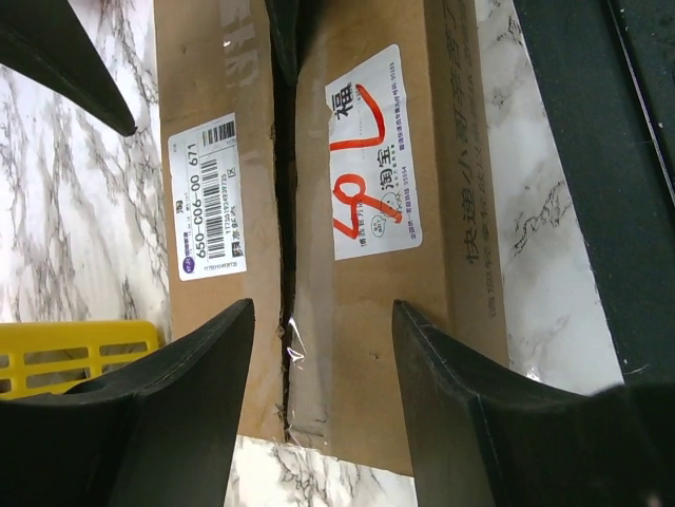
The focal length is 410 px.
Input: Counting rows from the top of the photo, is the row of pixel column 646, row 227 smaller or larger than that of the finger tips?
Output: Smaller
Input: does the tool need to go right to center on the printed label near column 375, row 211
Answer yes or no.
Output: Yes
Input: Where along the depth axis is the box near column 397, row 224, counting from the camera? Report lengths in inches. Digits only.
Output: 5.9
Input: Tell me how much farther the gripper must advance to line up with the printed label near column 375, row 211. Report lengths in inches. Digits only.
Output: 1.3
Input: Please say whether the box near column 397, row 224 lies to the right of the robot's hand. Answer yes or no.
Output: Yes
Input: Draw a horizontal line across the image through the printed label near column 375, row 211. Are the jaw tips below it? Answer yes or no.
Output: Yes
